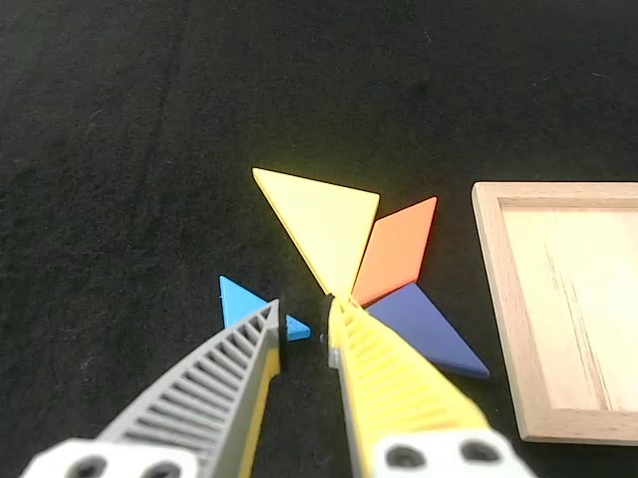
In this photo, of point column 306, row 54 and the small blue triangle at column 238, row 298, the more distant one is point column 306, row 54.
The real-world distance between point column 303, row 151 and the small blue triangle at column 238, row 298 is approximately 9.6 centimeters.
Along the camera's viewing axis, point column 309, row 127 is 26.2 centimeters out.
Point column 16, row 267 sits 21.6 centimeters from the camera.
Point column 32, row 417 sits 17.8 centimeters from the camera.
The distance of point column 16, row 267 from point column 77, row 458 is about 17.9 centimeters.
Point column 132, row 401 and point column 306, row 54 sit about 23.1 centimeters from each other.
